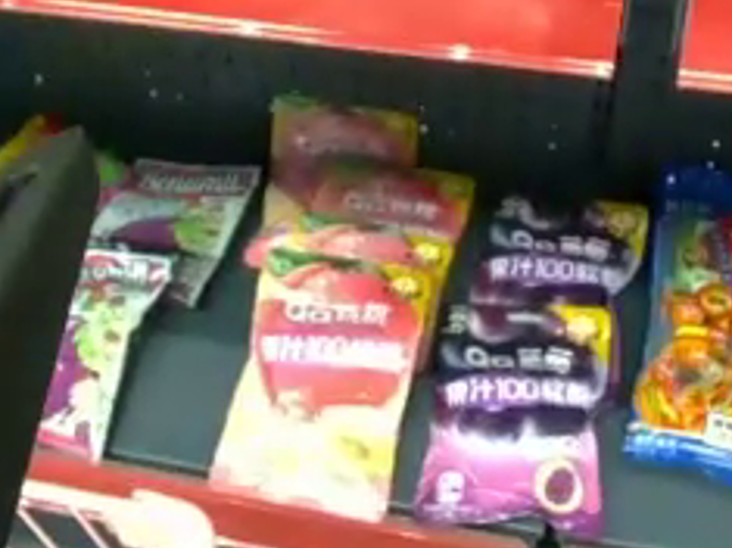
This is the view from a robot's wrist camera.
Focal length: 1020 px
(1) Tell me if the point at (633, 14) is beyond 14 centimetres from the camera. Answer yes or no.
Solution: yes
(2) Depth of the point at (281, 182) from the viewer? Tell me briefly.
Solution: Roughly 74.8 centimetres from the viewpoint.
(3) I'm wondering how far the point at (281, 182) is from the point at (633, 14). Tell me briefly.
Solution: Around 48.3 centimetres, point to point.
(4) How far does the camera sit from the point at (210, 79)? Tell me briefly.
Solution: Close to 77.4 centimetres.
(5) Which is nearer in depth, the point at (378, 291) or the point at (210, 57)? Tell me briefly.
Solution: It's the point at (378, 291).
